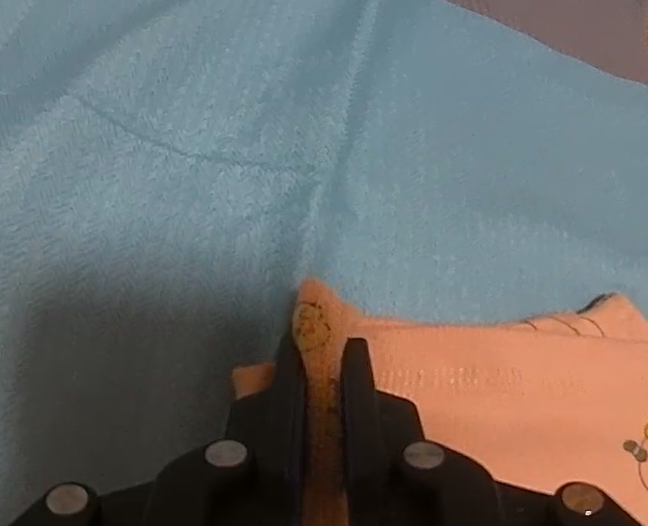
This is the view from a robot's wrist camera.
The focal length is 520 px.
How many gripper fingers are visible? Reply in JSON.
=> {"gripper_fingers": 2}
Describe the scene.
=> A black two-fingered gripper is pinching a fold of peach-orange fabric with a small printed pattern. The fabric lies on a wrinkled light-blue cloth that fills most of the view. A greyish-brown surface shows in the top right corner.
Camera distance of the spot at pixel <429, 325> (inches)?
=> 5.4 inches
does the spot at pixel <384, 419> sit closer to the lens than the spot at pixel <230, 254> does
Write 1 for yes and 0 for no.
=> 1
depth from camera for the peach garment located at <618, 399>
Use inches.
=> 5.4 inches
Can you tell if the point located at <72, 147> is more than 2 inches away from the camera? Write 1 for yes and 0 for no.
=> 1
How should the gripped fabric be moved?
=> Keep a gentle, steady grip and lift it slowly so it doesn't slip or snag.
